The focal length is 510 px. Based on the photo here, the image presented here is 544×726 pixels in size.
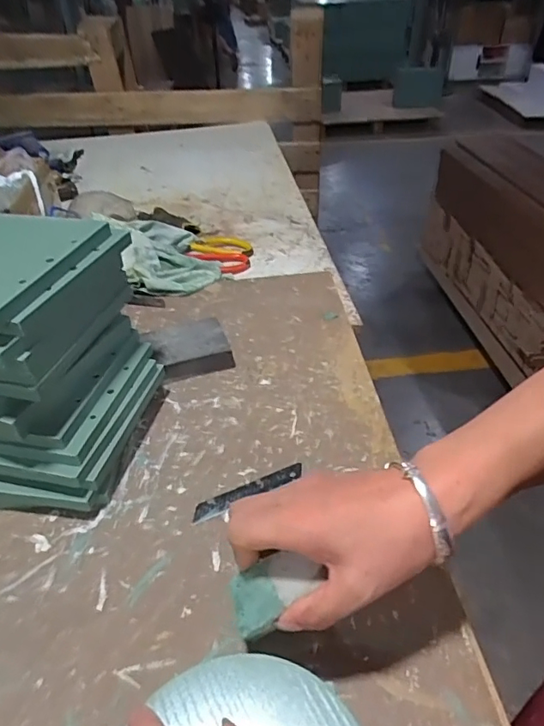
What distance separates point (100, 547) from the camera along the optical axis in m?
0.395

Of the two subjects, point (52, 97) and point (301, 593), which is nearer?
point (301, 593)

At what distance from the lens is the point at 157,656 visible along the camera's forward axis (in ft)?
1.084

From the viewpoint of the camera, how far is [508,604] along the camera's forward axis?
49.90 inches

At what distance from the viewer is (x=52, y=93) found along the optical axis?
1.473m

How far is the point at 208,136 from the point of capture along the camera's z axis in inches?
54.01

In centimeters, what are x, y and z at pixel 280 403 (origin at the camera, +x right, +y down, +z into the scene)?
(0.8, 4.1, 51.3)

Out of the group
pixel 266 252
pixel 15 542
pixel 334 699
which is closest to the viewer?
pixel 334 699

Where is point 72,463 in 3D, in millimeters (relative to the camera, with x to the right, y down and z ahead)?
(-153, 77, 394)

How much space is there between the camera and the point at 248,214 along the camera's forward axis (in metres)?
0.933

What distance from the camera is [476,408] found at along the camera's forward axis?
1972 mm

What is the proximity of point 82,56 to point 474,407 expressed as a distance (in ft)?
5.653

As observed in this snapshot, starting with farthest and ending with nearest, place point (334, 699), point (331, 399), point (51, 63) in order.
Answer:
point (51, 63) > point (331, 399) > point (334, 699)

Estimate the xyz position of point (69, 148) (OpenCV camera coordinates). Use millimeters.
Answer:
(-517, -547, 1315)

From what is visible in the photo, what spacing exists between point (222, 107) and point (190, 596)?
139.3cm

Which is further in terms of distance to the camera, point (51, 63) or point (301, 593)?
point (51, 63)

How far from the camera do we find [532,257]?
156.2cm

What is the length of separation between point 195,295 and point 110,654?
44.8 cm

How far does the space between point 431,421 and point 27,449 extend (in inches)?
68.10

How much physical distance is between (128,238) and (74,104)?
1315 millimetres

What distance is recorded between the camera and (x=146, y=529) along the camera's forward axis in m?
0.406

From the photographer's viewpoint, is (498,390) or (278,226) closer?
(278,226)

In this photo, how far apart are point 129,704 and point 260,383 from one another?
1.001 ft
